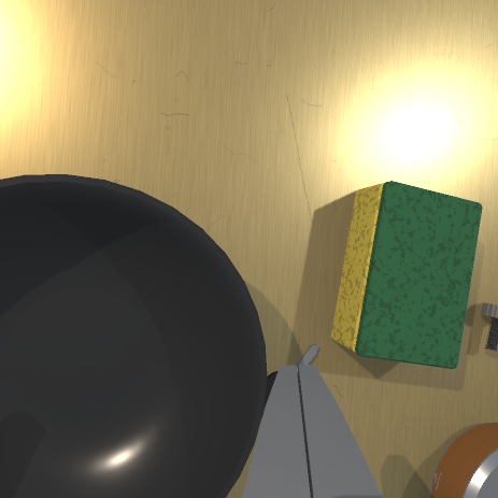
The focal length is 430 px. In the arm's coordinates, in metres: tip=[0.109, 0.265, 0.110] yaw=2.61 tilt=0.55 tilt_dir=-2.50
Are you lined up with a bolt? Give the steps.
Bolt: pixel (497, 316)
Spot straight below the gripper: (239, 324)
Offset right in the image ≈ 0.168 m
Offset up in the image ≈ -0.008 m
Image right, in the arm's axes = (cos(yaw), sin(yaw)) = (cos(2.61), sin(2.61)) = (-0.862, 0.507)
Image up, in the arm's axes = (-sin(yaw), cos(yaw)) = (-0.507, -0.862)
Move = offset right × image right + offset up × image up = 0.168 × (-0.862, 0.507) + (-0.008) × (-0.507, -0.862) = (-0.141, 0.092) m
New position = tip + move = (0.109, 0.265) + (-0.141, 0.092) = (-0.032, 0.357) m
Distance to move = √((-0.141)² + 0.092²) = 0.168 m
Lined up (within 0.02 m)? 0.168 ≥ 0.02, so no
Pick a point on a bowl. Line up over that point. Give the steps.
Bowl: pixel (82, 346)
Spot straight below the gripper: (239, 324)
Offset right in the image ≈ -0.075 m
Offset up in the image ≈ -0.014 m
Image right, in the arm's axes = (cos(yaw), sin(yaw)) = (cos(2.61), sin(2.61)) = (-0.862, 0.507)
Image up, in the arm's axes = (-sin(yaw), cos(yaw)) = (-0.507, -0.862)
Move = offset right × image right + offset up × image up = -0.075 × (-0.862, 0.507) + (-0.014) × (-0.507, -0.862) = (0.072, -0.026) m
New position = tip + move = (0.109, 0.265) + (0.072, -0.026) = (0.181, 0.239) m
Distance to move = √(0.072² + (-0.026)²) = 0.077 m
Already lined up (within 0.02 m)? 0.077 ≥ 0.02, so no
